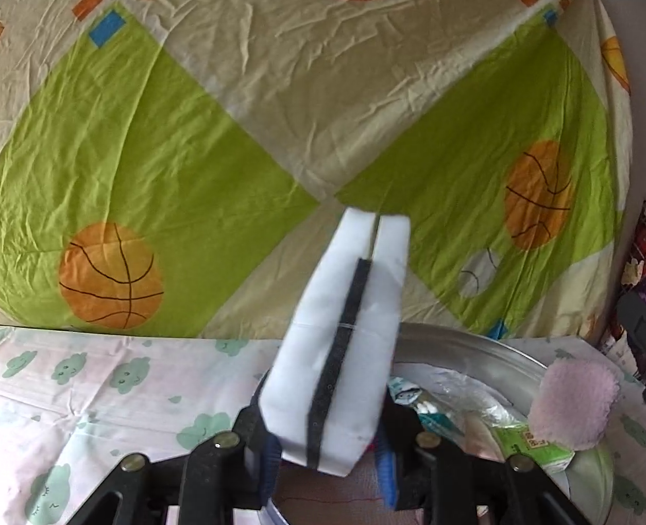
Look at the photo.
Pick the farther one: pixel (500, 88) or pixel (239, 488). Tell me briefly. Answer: Pixel (500, 88) is more distant.
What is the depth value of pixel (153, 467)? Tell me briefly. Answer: 6.3 centimeters or so.
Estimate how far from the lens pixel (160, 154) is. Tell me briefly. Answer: I'd say 26.7 centimeters.
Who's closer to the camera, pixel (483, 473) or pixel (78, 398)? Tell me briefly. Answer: pixel (483, 473)
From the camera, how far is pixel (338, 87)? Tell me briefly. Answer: I'd estimate 27.9 centimeters.
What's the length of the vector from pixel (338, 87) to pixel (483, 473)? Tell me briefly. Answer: Approximately 31.8 centimeters.
